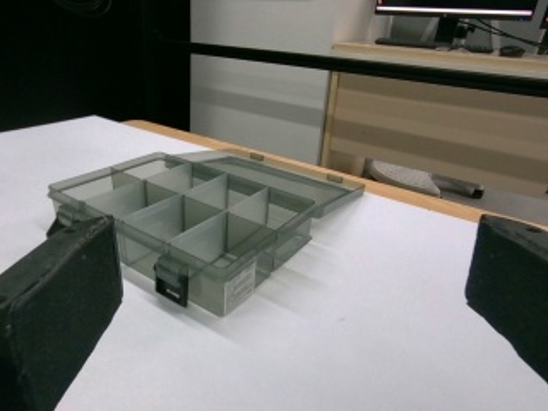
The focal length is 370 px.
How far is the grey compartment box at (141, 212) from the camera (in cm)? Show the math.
Real size ≈ 21.0 cm
Edges: (50, 191), (297, 250)
Size in the image = √((297 - 50)² + (250 - 191)²) = 254 px
Depth = focal length · real size / size in the image = 370 · 21.0 / 254 = 30.6 cm
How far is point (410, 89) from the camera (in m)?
1.266
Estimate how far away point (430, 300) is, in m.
0.271
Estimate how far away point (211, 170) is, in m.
0.375
